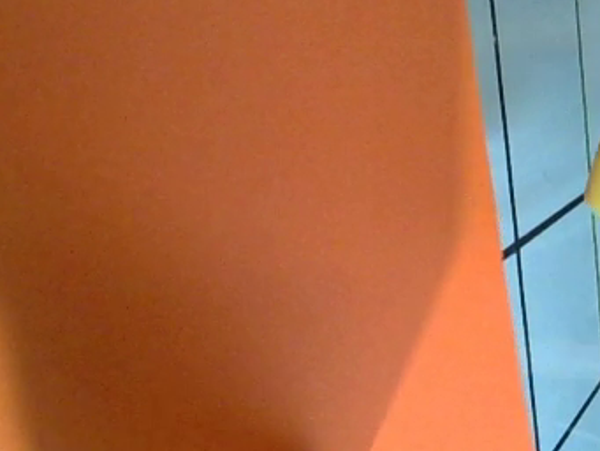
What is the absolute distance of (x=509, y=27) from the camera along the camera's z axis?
26.4 cm

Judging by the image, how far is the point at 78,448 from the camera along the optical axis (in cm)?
8.0

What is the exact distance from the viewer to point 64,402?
0.258 feet

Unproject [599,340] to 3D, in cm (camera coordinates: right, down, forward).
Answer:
(15.5, 6.0, 35.4)

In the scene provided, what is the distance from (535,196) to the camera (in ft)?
0.930

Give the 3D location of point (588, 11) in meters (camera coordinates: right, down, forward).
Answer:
(0.142, -0.105, 0.342)

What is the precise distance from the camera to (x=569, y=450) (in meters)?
0.317

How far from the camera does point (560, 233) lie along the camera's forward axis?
1.012 feet

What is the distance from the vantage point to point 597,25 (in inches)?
13.87

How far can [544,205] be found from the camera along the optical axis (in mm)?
293

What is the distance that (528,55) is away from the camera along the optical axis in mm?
279
